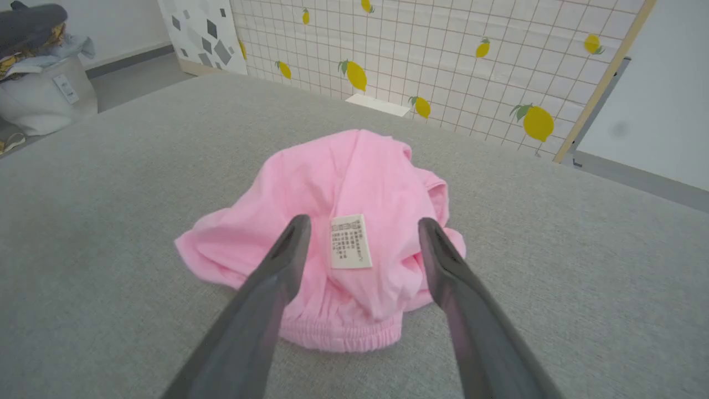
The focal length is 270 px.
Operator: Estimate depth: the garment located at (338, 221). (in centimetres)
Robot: 14.8 centimetres
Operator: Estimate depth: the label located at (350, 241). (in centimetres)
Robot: 14.3 centimetres
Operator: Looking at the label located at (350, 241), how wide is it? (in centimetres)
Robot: 2.0 centimetres
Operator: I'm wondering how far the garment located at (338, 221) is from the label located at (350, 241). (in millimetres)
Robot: 13 millimetres
